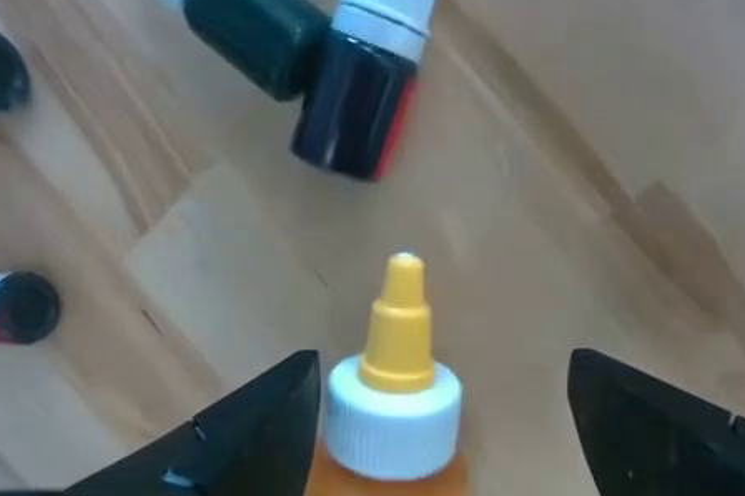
> Looking at this image, is the gripper to the left of the bottle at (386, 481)?
no
> So in this frame, is the gripper off to the right or the left of the white cap at (391, 431)?
right
